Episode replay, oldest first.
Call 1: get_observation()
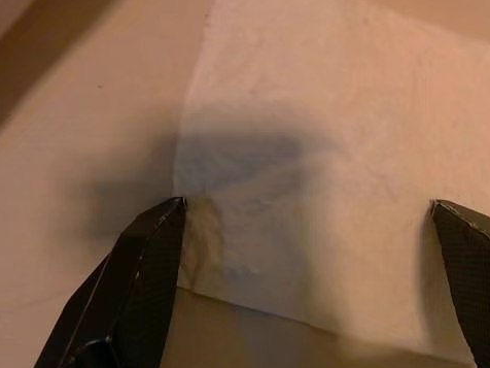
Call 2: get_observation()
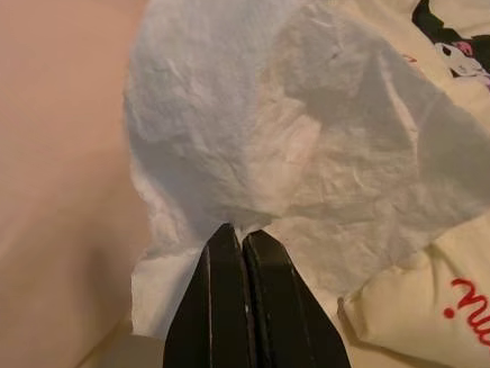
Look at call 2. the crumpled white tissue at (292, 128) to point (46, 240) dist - 15 cm
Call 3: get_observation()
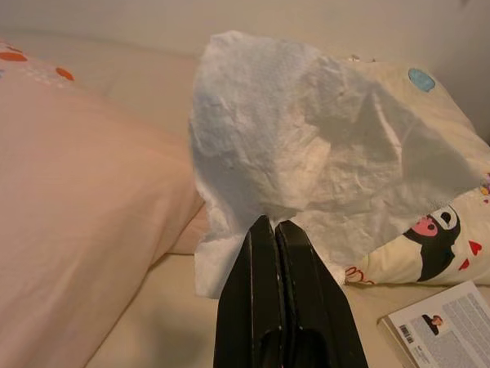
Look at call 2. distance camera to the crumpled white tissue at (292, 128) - 11 cm
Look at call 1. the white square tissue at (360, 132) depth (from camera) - 11 cm
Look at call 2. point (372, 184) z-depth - 11 cm
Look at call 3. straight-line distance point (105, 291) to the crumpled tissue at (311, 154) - 32 cm
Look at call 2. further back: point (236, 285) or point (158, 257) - point (158, 257)
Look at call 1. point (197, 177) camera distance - 10 cm
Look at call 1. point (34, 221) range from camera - 10 cm
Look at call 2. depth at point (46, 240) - 21 cm
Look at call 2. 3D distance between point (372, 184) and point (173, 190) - 5 cm
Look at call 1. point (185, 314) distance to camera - 10 cm
